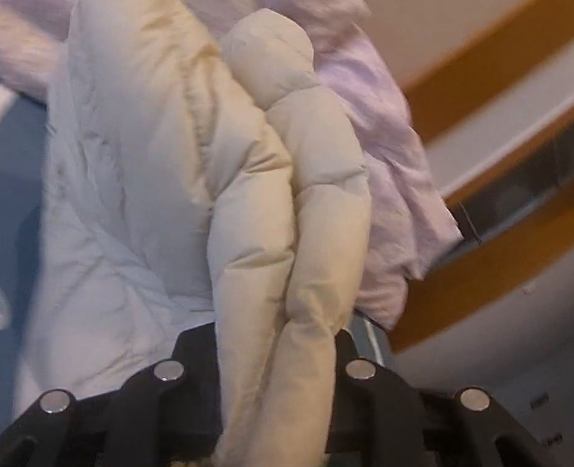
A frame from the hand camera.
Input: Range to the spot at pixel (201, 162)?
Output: 4.0 inches
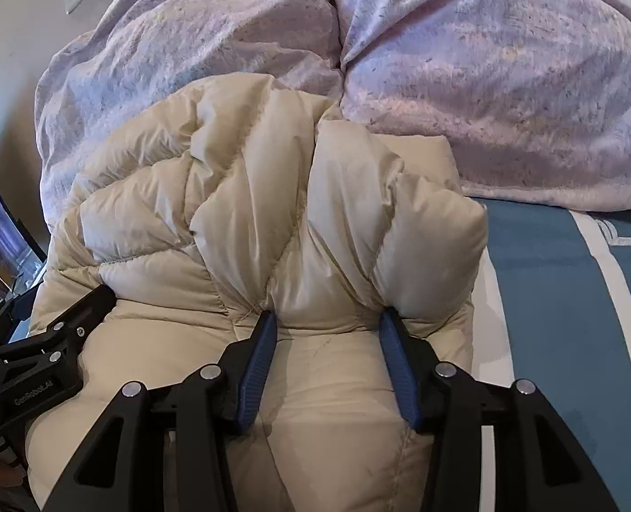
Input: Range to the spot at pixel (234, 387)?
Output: 2.8 inches
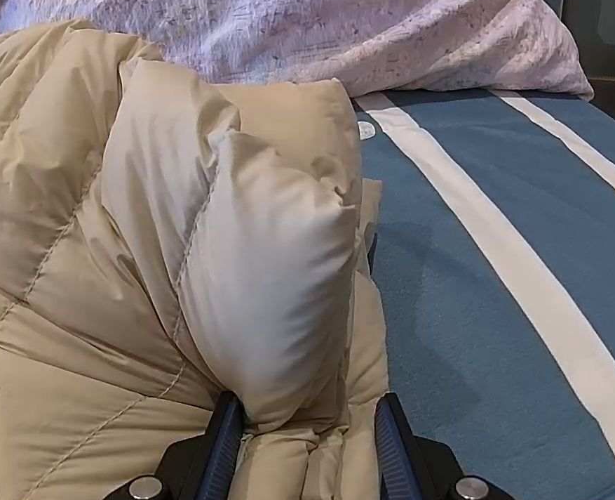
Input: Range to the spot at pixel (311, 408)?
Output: 4.2 inches
